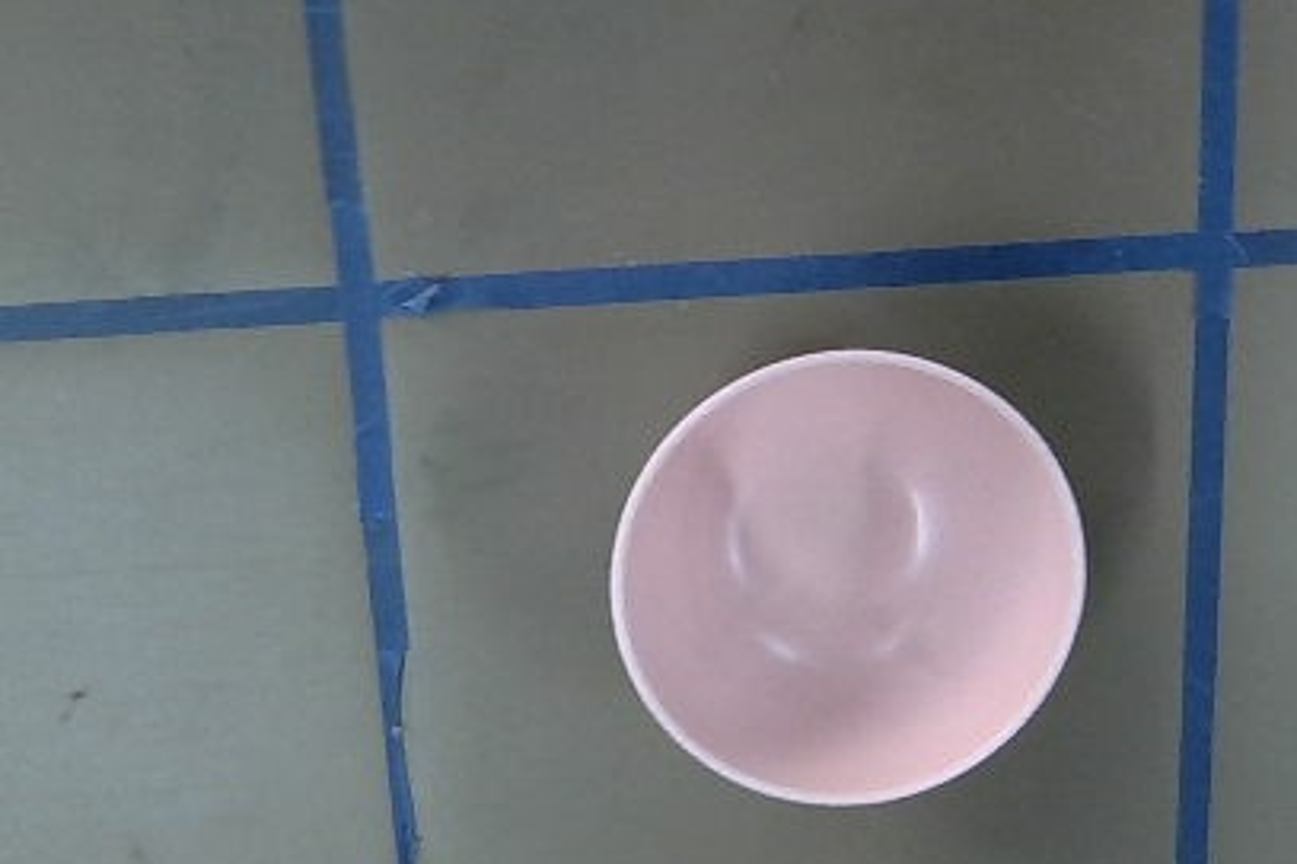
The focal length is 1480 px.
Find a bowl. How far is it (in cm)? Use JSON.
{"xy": [846, 578], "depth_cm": 42.0}
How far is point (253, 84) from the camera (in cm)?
38.6
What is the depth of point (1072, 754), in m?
0.443
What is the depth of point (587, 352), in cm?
40.8
